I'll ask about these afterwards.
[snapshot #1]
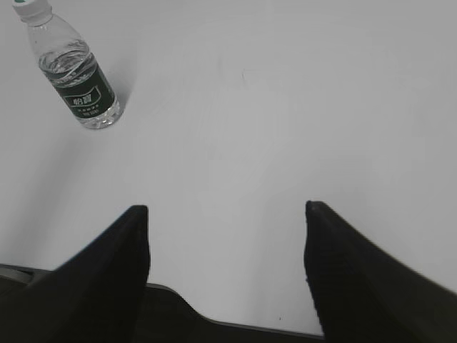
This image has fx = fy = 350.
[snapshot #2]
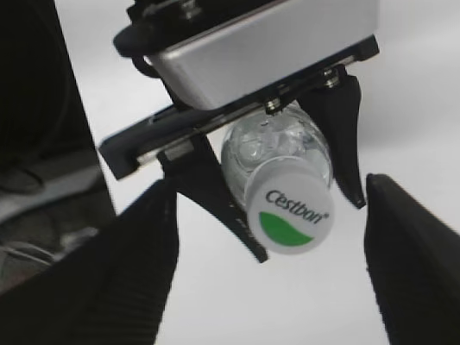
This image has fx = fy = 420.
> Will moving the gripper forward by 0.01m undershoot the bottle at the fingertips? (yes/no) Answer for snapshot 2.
Yes
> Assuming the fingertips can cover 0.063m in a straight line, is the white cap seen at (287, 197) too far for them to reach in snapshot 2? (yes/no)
No
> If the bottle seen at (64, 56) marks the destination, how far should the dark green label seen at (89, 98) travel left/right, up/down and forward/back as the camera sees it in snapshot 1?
0.008m to the left; 0.035m up; 0.044m back
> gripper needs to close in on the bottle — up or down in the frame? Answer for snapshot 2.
Down
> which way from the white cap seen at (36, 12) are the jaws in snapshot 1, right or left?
Right
